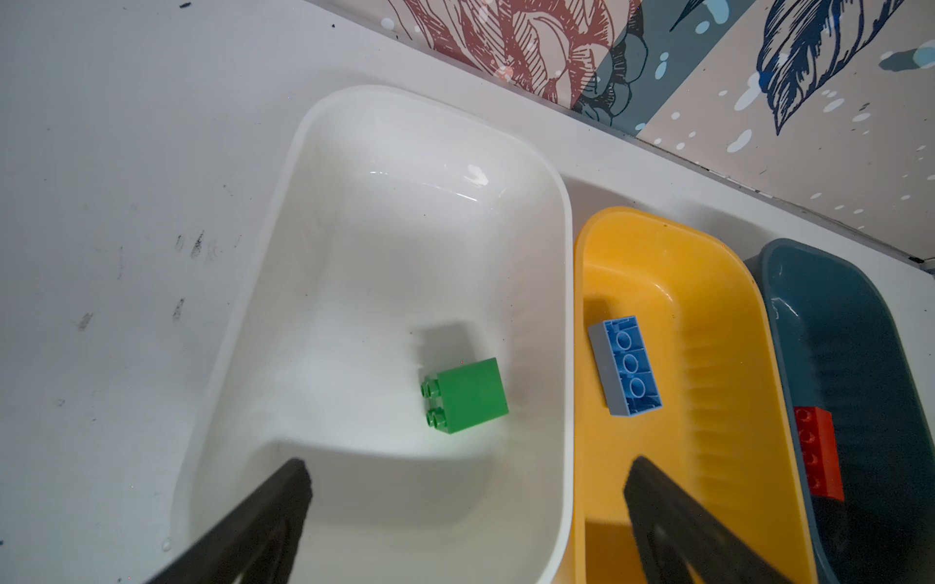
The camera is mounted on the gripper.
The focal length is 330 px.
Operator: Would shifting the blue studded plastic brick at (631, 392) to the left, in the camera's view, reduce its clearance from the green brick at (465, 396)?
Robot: yes
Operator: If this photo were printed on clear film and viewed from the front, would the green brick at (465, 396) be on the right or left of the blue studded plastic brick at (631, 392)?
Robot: left
